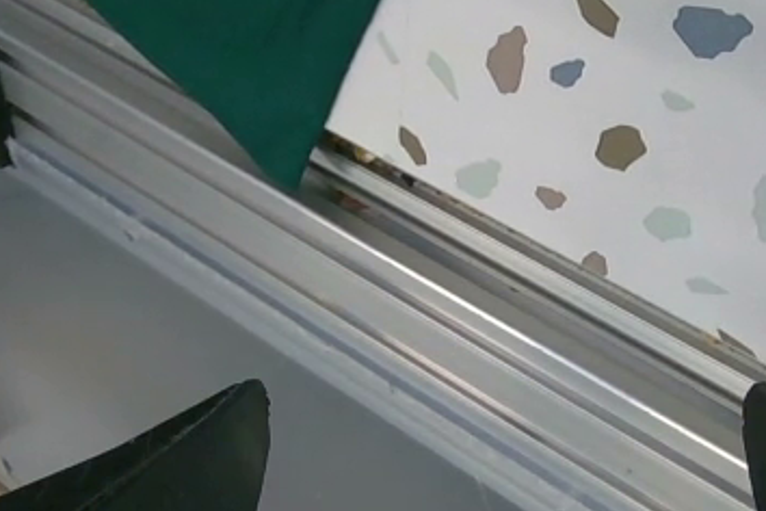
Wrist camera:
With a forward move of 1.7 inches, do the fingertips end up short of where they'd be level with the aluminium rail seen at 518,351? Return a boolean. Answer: true
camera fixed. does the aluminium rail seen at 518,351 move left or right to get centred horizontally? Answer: left
